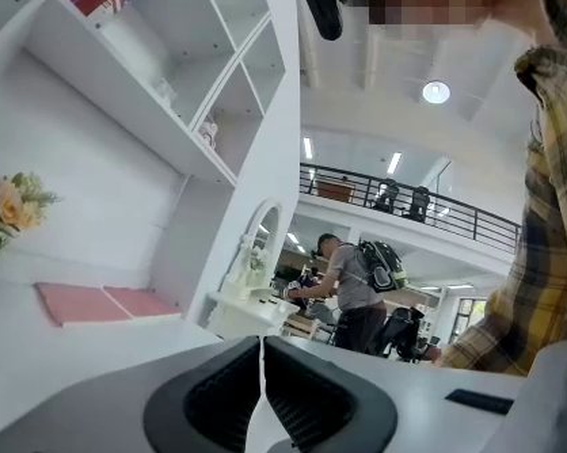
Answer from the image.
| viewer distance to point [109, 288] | 51.0 cm |
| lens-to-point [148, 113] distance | 38.0 cm |
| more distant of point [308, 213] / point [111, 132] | point [308, 213] |
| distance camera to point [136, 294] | 57.2 cm |
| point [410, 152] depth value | 493.3 cm |
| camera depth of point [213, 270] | 115.6 cm |
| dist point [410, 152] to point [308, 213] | 320.8 cm |
